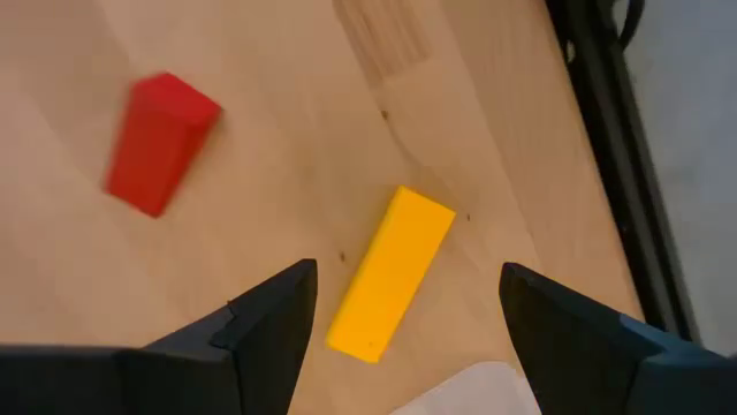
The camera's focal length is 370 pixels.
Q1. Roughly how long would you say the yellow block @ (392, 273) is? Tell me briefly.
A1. 4 inches or so.

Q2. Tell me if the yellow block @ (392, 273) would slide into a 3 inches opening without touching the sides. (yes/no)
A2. Yes.

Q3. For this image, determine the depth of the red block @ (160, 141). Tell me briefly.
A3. Estimated at 7 inches.

